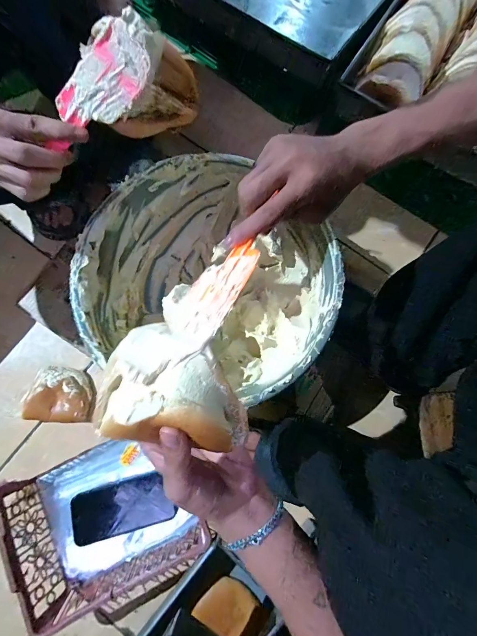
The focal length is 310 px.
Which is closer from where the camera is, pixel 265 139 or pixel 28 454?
pixel 28 454

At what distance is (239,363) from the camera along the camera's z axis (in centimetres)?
52.0

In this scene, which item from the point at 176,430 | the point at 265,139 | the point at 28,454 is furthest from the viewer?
the point at 265,139

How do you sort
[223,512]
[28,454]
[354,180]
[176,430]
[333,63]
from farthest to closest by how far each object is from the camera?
1. [28,454]
2. [333,63]
3. [354,180]
4. [223,512]
5. [176,430]

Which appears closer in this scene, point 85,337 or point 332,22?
point 85,337

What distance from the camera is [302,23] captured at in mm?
602

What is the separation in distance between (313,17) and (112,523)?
102.5 centimetres

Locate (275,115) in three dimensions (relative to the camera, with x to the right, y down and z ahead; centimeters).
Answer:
(8.9, -48.7, 73.3)

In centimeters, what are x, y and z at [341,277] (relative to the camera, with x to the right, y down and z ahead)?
(15.4, -6.1, 45.8)

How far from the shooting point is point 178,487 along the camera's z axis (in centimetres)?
23.2

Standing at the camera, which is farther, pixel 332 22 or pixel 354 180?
pixel 332 22

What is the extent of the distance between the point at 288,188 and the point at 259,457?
42.2 centimetres

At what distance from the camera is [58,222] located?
2.078ft

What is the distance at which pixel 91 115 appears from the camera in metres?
0.287

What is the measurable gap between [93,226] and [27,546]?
20.55 inches

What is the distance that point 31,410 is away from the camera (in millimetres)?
567

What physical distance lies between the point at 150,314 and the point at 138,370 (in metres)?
0.417

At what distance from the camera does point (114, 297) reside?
1.764 feet

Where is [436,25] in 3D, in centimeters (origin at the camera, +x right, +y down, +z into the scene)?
(33.6, -49.5, 51.1)

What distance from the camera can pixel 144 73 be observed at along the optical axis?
26.4cm

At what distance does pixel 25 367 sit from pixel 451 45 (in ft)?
3.366

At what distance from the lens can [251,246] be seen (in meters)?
0.275

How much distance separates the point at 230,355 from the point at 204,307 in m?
0.276
